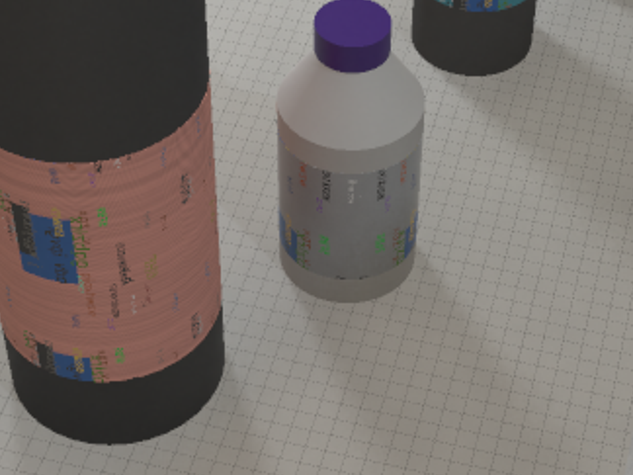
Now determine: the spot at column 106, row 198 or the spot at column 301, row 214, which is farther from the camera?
The spot at column 301, row 214.

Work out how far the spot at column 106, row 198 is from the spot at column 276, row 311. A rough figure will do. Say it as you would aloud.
Sixteen centimetres.

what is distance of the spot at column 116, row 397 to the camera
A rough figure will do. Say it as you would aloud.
Sixty-seven centimetres.

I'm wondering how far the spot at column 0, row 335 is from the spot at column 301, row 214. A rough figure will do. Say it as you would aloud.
Fourteen centimetres.

